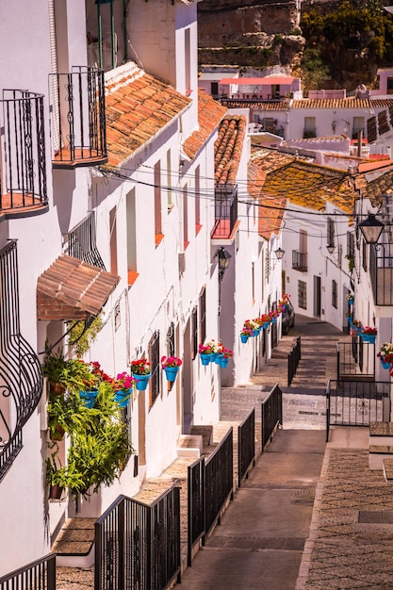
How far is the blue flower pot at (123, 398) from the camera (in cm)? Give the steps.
Edge pixels: (122, 390), (122, 408)
Actual size ≈ 19.3 cm
Size in the image = 408 − 390 = 18 px
Focal length ≈ 1220 px
Distance = focal length × actual size / size in the image = 1220 × 19.3 / 18 = 1308.1 cm
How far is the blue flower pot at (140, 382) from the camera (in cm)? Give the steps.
Edge pixels: (132, 376), (150, 376)
Actual size ≈ 22.5 cm
Size in the image = 150 − 132 = 18 px
Distance = focal length × actual size / size in the image = 1220 × 22.5 / 18 = 1525.0 cm
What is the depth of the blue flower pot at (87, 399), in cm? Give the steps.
Edge pixels: (89, 390), (89, 409)
Actual size ≈ 17.4 cm
Size in the image = 409 − 390 = 19 px
Distance = focal length × actual size / size in the image = 1220 × 17.4 / 19 = 1117.3 cm
